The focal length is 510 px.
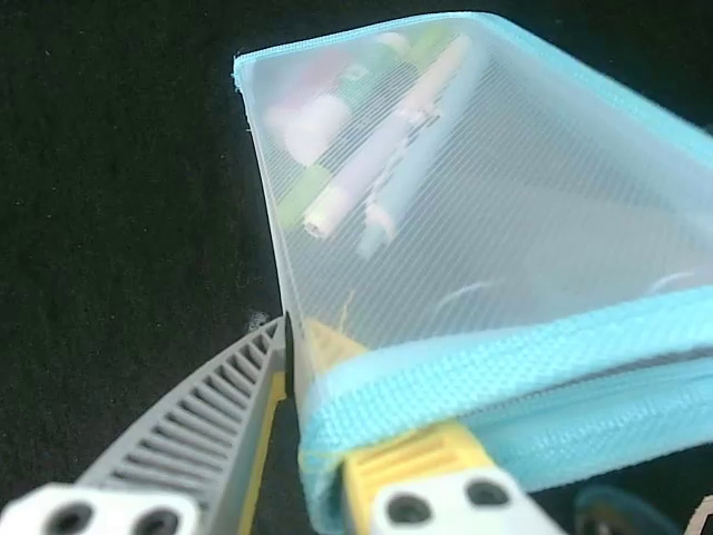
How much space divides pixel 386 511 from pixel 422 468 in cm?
1.3

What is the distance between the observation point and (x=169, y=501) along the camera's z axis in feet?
0.238

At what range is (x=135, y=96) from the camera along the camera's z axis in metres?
0.258

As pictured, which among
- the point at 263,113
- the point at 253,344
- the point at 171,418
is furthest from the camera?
the point at 263,113

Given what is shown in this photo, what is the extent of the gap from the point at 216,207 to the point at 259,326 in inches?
2.50

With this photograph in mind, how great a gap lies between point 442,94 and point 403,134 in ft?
0.093

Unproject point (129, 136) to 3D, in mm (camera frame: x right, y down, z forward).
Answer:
(-108, -62, 257)

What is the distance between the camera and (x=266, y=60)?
0.837 ft

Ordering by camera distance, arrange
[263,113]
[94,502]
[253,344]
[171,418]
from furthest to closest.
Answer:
[263,113] > [253,344] > [171,418] > [94,502]

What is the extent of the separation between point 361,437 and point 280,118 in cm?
18.5

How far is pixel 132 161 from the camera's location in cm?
25.7

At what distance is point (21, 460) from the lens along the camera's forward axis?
25.6cm

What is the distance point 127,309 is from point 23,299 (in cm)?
5.3

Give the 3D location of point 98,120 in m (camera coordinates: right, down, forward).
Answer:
(-0.124, -0.070, 0.258)

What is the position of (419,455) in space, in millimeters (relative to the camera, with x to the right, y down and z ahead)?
(13, 32, 84)

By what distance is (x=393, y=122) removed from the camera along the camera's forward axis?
0.230m

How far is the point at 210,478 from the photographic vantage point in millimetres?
83

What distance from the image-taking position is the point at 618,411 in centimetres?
10.1

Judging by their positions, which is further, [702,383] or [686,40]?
[686,40]

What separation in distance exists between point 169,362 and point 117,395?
0.101ft

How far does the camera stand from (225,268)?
10.09 inches

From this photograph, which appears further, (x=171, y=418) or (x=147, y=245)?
(x=147, y=245)

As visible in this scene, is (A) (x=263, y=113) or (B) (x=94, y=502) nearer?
(B) (x=94, y=502)
